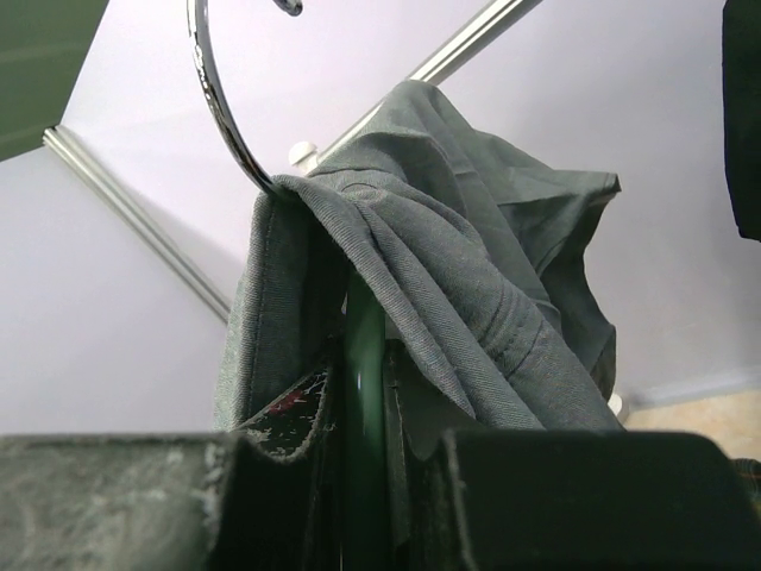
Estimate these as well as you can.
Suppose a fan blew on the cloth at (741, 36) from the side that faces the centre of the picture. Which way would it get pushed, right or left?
right
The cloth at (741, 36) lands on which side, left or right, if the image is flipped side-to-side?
left
